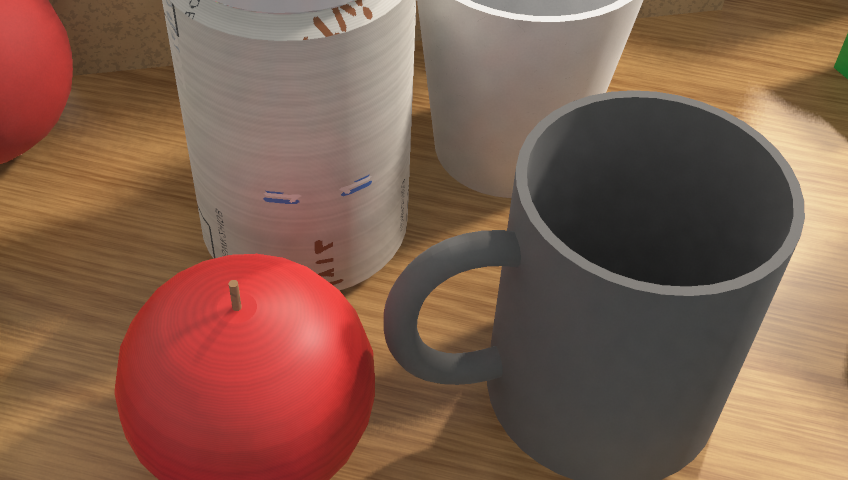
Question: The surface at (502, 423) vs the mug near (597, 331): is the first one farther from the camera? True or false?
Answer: true

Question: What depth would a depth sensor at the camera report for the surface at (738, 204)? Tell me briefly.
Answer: It's about 31.9 centimetres away.

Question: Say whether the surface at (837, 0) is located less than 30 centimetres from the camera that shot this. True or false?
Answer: false

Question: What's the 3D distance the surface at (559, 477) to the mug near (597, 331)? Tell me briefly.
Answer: Close to 7.5 centimetres.

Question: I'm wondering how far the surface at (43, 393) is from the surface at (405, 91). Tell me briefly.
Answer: Around 15.4 centimetres, point to point.

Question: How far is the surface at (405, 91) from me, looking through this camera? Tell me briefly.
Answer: Somewhere near 33.4 centimetres.

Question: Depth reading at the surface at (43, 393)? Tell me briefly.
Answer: Its depth is about 34.8 centimetres.

